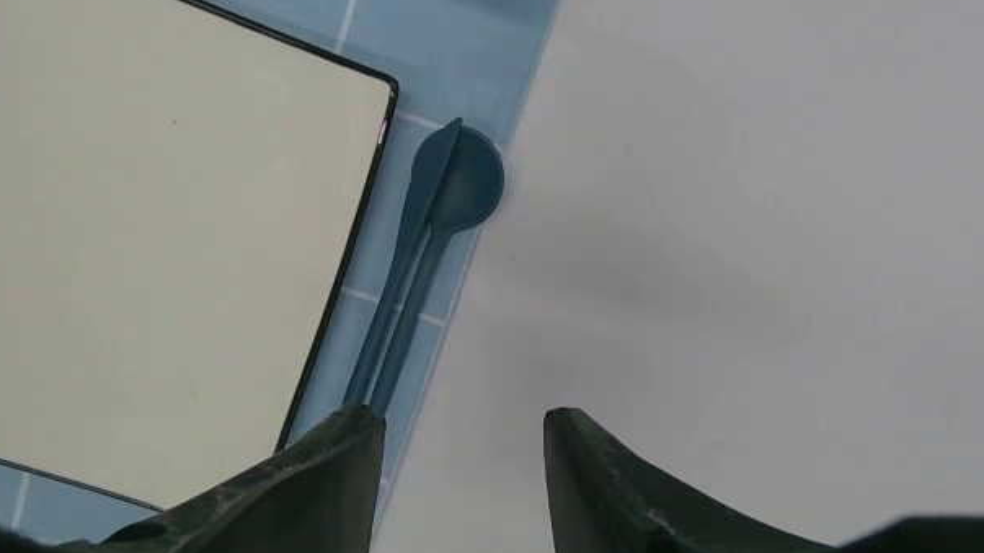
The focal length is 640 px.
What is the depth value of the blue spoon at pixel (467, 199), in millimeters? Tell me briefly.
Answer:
Maybe 280 mm.
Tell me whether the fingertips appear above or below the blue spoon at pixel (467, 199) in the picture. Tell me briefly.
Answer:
In the picture, the fingertips are below the blue spoon at pixel (467, 199).
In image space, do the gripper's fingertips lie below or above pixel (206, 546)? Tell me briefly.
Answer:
The gripper's fingertips appear above pixel (206, 546) in the photo.
